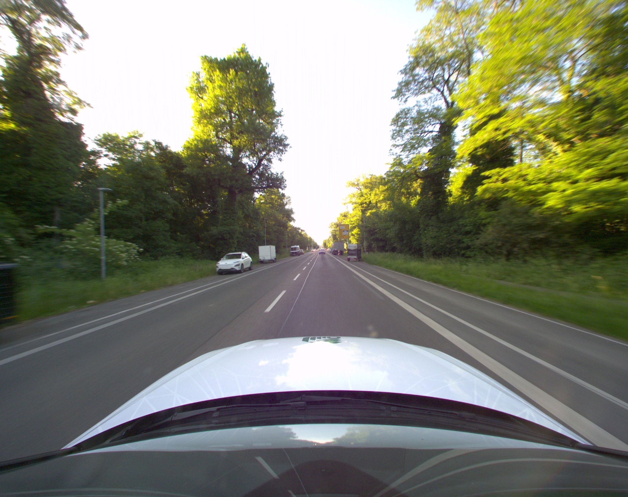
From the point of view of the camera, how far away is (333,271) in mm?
16078

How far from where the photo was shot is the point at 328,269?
17263 mm

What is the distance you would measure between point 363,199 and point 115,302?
53.0m

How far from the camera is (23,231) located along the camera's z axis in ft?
50.7

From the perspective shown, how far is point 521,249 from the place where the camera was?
12.6 metres

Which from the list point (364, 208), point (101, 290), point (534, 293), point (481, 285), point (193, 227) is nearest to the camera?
point (534, 293)

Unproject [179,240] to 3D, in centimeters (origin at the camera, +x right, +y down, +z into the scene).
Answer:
(-1794, -80, 3042)

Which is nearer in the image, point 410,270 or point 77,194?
point 410,270

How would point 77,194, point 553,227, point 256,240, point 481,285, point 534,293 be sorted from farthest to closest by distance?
point 256,240 > point 77,194 > point 553,227 > point 481,285 > point 534,293

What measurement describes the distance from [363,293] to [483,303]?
3374mm

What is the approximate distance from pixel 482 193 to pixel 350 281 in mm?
9831

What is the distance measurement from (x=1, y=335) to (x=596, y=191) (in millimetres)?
16632

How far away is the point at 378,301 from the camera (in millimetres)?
6813

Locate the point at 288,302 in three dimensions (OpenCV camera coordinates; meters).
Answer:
(-0.88, 1.58, 6.88)

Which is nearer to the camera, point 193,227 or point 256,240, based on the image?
point 193,227

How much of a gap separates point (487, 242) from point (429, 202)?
7.62 metres

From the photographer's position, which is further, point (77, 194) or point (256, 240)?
point (256, 240)

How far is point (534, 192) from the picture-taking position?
1289cm

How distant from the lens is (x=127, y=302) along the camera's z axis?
8.14 meters

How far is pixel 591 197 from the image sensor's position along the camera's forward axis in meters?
8.72

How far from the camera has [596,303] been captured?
4906 mm

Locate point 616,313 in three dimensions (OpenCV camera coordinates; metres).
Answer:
(5.91, 1.29, 4.65)

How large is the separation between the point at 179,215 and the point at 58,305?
2595 centimetres
